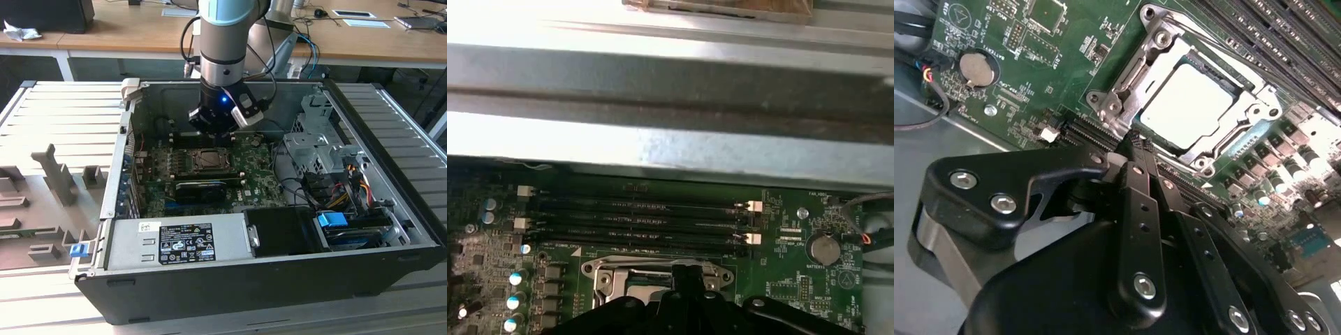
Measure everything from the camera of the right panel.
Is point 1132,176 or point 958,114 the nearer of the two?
point 1132,176

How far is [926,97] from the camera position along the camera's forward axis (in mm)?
176

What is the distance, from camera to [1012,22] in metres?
0.15

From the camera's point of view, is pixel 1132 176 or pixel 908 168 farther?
pixel 908 168

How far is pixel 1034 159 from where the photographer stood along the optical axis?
0.09m

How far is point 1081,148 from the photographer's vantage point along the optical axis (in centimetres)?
11.2

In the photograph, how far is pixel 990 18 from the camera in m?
0.15

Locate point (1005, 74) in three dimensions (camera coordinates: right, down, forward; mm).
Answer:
(-66, -55, 166)

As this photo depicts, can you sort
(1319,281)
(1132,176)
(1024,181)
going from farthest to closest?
(1319,281), (1132,176), (1024,181)

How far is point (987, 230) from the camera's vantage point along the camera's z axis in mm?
66

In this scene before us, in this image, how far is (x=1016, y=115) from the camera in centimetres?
18.1

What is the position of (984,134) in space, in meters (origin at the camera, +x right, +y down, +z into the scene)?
(-0.089, -0.021, 0.187)

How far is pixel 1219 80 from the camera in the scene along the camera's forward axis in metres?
0.16

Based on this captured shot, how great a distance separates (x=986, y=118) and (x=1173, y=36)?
12.8 cm

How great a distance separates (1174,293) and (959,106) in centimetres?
17.5

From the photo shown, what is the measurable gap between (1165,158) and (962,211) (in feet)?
0.47

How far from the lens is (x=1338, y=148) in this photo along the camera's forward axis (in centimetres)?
17.6

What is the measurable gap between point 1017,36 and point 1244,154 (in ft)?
0.52

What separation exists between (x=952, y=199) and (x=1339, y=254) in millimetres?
251

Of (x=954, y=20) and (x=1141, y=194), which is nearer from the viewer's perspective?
(x=1141, y=194)

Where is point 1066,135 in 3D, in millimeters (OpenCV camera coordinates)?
(-33, -20, 182)

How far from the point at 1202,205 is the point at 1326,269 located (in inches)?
6.18

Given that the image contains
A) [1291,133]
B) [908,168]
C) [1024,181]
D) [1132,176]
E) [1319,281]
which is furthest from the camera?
[1319,281]
